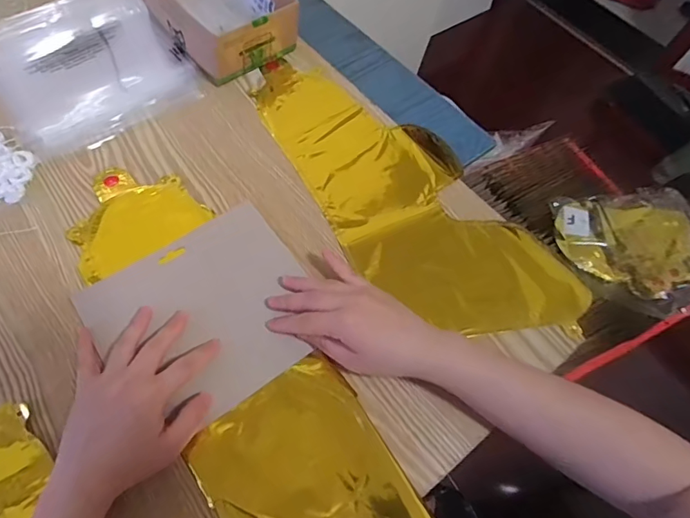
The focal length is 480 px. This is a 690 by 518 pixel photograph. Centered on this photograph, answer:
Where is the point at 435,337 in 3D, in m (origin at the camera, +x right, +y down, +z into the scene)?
(0.074, 0.065, 0.421)

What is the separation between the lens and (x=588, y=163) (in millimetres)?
946

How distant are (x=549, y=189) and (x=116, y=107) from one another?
28.84 inches

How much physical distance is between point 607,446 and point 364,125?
37.6 cm

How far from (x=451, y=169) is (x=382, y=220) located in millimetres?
120

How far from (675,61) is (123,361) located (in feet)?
7.95

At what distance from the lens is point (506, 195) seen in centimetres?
86.9

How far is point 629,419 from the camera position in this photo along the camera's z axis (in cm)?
40.1

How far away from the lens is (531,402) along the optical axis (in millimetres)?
407

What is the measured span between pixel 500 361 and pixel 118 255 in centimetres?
35.2

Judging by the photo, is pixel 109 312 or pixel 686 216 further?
pixel 686 216

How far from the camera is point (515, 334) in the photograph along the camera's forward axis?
0.47 meters

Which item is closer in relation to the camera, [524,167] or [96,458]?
[96,458]

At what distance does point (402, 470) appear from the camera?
39.3cm

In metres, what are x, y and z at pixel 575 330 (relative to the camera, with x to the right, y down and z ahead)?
(0.209, 0.064, 0.477)

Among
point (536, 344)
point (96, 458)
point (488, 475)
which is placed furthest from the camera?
point (488, 475)

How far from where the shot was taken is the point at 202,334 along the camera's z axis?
41.0 cm

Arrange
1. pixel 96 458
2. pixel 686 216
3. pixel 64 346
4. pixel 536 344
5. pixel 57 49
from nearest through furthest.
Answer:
1. pixel 96 458
2. pixel 64 346
3. pixel 536 344
4. pixel 57 49
5. pixel 686 216

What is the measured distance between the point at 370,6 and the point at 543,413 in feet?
4.47

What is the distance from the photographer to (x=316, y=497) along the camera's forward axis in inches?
14.59

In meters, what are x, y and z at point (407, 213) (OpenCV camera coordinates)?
(0.063, -0.049, 0.510)

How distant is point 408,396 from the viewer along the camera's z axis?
1.393 feet

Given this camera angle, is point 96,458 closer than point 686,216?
Yes
